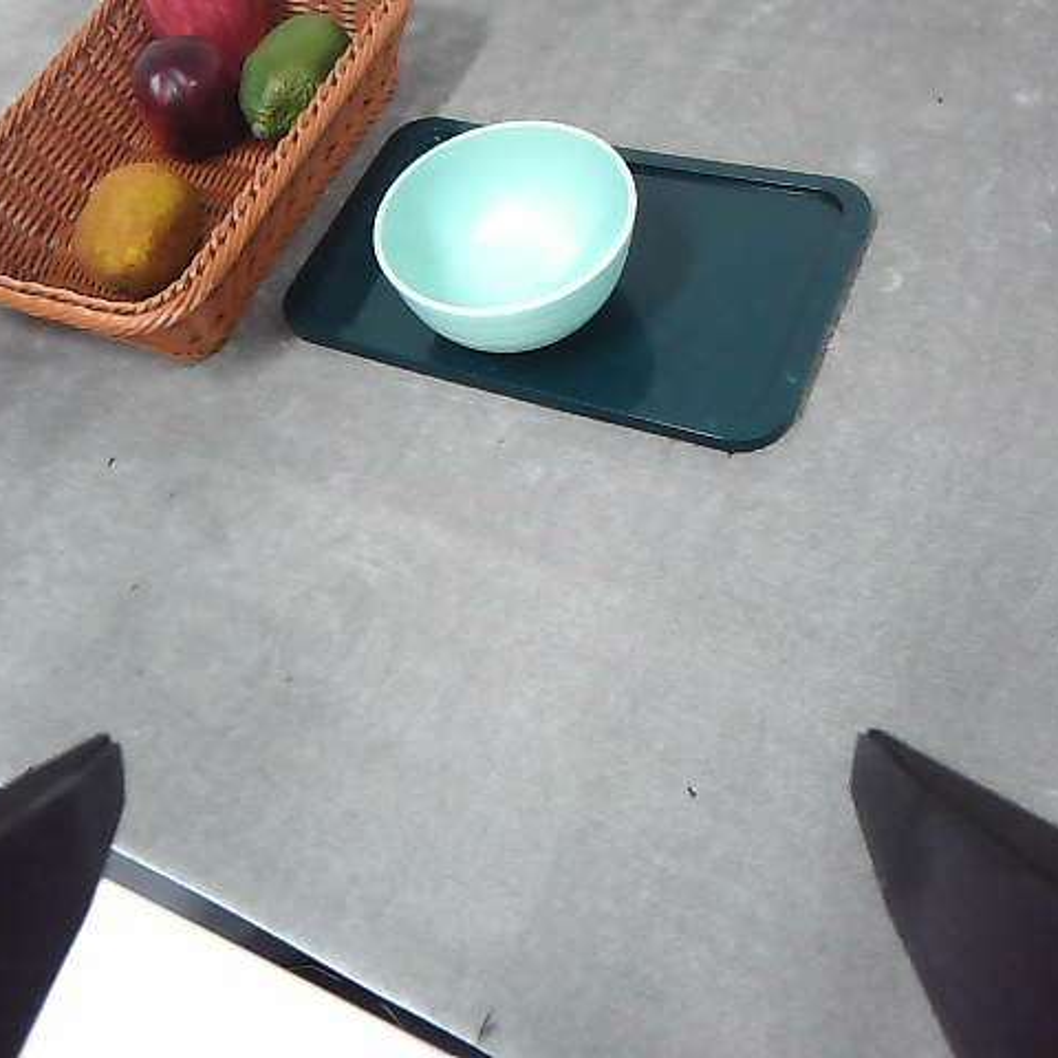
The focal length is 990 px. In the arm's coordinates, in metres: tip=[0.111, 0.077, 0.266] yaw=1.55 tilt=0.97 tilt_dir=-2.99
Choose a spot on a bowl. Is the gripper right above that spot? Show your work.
Bowl: at (501, 232)
Going straight down, the gripper lands at: (670, 1026)
Gap right in the image ≈ -0.047 m
Gap up in the image ≈ 0.352 m
Image right, in the arm's axes = (cos(yaw), sin(yaw)) = (cos(1.55), sin(1.55)) = (0.021, 1.000)
Image up, in the arm's axes = (-sin(yaw), cos(yaw)) = (-1.000, 0.021)
Move = gap right · image right + gap up · image up = -0.047 · (0.021, 1.000) + 0.352 · (-1.000, 0.021) = (-0.353, -0.040) m
New position = tip + move = (0.111, 0.077) + (-0.353, -0.040) = (-0.242, 0.037) m
Length of the move = √((-0.353)² + (-0.040)²) = 0.355 m
Lined up (within 0.02 m)? 0.355 ≥ 0.02, so no
